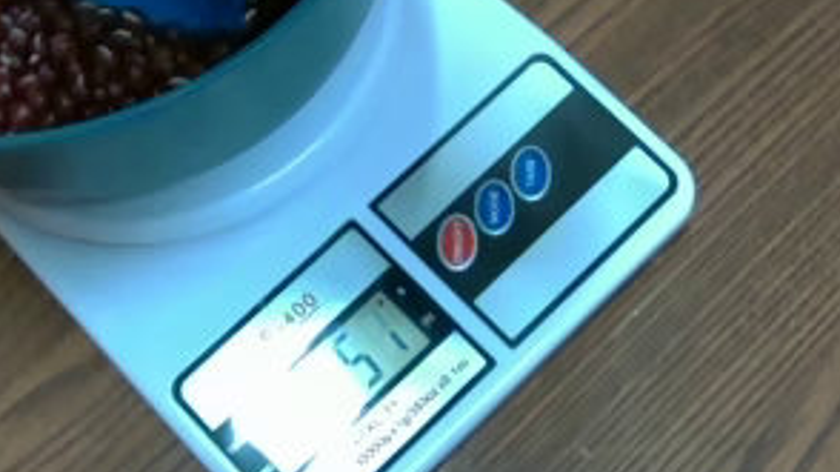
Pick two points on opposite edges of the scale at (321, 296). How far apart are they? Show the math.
Real size ≈ 15.1 cm
Edges: (135, 384), (533, 23)
Apparent size = √((533 − 135)² + (384 − 23)²) = 537 px
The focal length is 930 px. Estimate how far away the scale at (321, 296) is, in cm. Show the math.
Distance = focal length × real size / apparent size = 930 × 15.1 / 537 = 26.2 cm
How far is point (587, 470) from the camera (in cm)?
25.0
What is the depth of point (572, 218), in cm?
25.4
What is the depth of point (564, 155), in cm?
25.7
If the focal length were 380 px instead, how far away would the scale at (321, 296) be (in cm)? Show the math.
Distance = focal length × real size / apparent size = 380 × 15.1 / 537 = 10.7 cm
